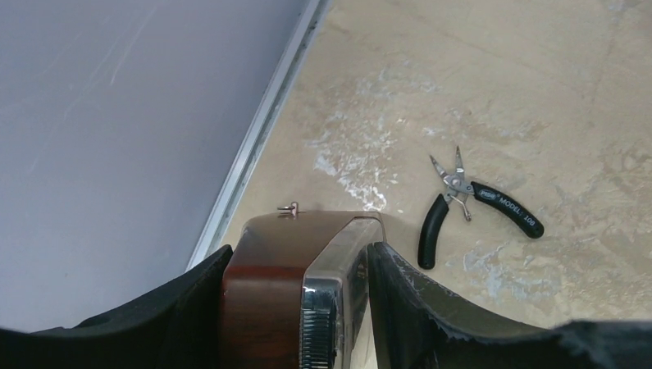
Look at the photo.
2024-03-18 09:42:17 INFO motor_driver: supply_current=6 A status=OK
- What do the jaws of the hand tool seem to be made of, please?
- Metal, probably steel
- Tell me the distance between the pliers located at 461,187 and the surface at 50,170.
- They're about 28.0cm apart.
- I'm wondering how far the surface at 341,36 is from the surface at 403,242.
- 19.0cm
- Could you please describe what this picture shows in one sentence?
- A wrist or gripper camera looks down at a worn, beige surface where a small pair of black-handled pliers lies open, with black gripper fingers around a brown and silvery object in the foreground and a grey panel on the left.
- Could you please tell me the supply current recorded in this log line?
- 6 A
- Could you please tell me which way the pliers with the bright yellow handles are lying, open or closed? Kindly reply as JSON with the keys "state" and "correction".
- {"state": "open", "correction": "The pliers' handles are black, not bright yellow."}
- Tell me if the surface at 403,242 is nearer to the camera than 40cm. Reply YES or NO.
- YES
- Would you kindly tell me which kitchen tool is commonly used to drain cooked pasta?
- A colander
